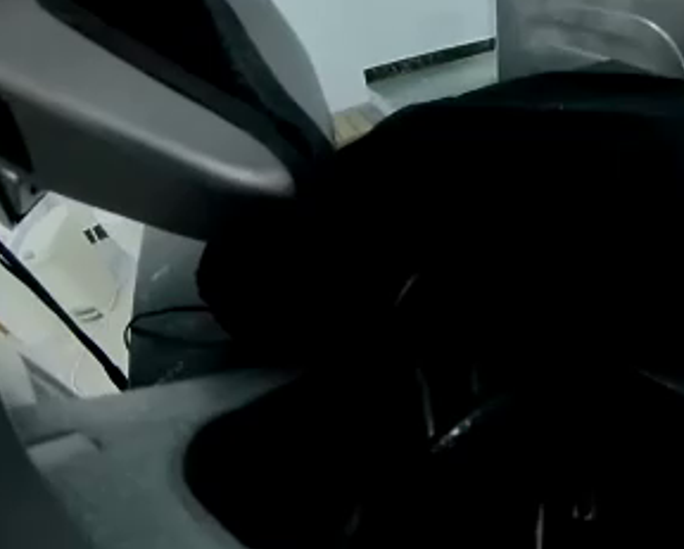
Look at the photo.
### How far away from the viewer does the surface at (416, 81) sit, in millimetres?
~1761 millimetres

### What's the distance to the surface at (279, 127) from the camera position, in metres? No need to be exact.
~0.07 metres

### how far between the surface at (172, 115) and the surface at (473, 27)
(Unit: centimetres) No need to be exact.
~231 centimetres

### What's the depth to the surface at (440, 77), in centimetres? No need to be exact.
~174 centimetres

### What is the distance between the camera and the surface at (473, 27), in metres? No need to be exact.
~1.71 metres

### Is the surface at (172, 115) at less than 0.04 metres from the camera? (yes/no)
No

